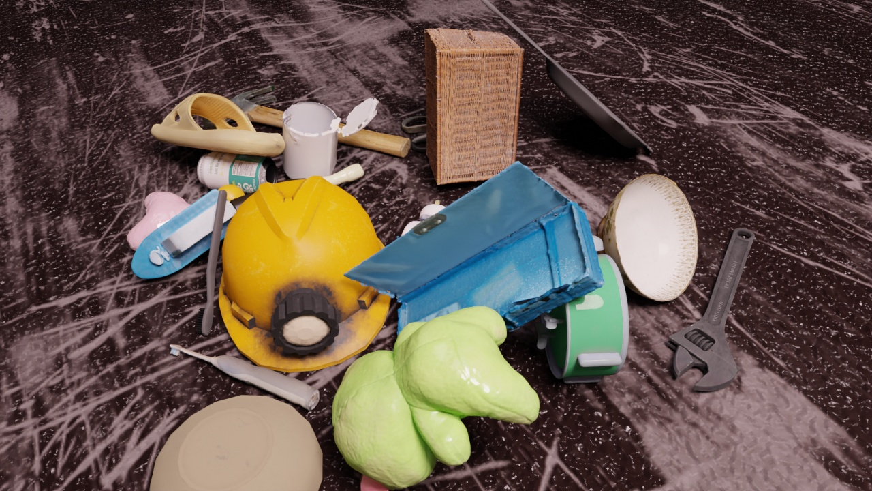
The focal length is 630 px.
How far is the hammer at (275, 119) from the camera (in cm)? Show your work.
Edges: (231, 97), (409, 140)
Actual size across the line of sight ≈ 29.0 cm
Size in the image = √((409 - 231)² + (140 - 97)²) = 183 px
Distance = focal length · actual size / size in the image = 630 · 29.0 / 183 = 99.8 cm
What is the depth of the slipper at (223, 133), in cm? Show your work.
Edges: (152, 125), (285, 146)
Actual size across the line of sight ≈ 19.1 cm
Size in the image = √((285 - 152)² + (146 - 125)²) = 135 px
Distance = focal length · actual size / size in the image = 630 · 19.1 / 135 = 89.1 cm
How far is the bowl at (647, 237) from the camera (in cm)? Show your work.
Edges: (652, 173), (653, 300)
Actual size across the line of sight ≈ 14.6 cm
Size in the image = √((653 - 652)² + (300 - 173)²) = 127 px
Distance = focal length · actual size / size in the image = 630 · 14.6 / 127 = 72.4 cm
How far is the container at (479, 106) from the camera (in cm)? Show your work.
Edges: (473, 30), (476, 181)
Actual size across the line of sight ≈ 20.7 cm
Size in the image = √((476 - 473)² + (181 - 30)²) = 151 px
Distance = focal length · actual size / size in the image = 630 · 20.7 / 151 = 86.4 cm
